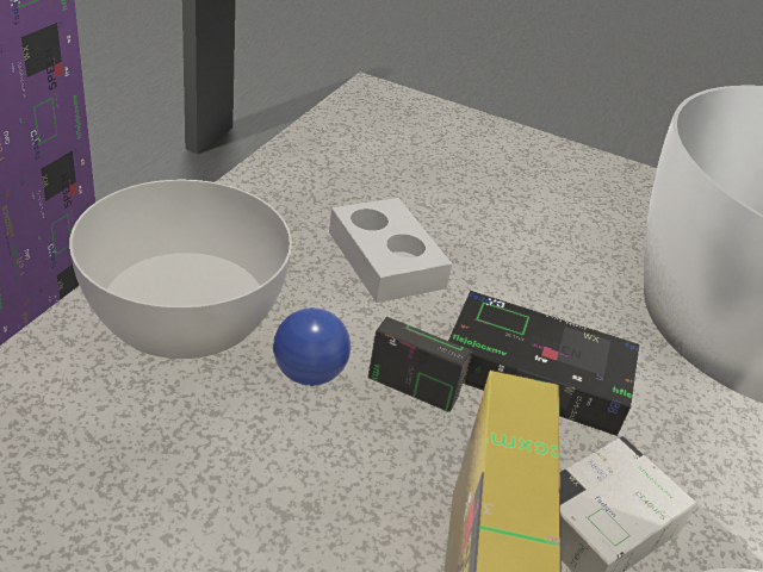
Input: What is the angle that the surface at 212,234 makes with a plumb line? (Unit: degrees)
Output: 22
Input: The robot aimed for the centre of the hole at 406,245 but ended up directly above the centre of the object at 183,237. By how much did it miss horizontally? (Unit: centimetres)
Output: 14.7
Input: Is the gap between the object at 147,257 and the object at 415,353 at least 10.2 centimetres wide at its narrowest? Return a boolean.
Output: false
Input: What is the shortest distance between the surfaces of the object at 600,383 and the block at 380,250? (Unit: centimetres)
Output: 3.1
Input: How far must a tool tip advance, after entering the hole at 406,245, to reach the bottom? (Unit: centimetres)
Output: 1.5
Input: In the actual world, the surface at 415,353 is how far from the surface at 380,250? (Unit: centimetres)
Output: 10.9
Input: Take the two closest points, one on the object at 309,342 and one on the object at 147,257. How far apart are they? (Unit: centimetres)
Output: 1.3
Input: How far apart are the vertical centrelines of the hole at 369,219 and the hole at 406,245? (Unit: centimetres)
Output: 3.6
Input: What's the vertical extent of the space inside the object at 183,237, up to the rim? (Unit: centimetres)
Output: 4.8
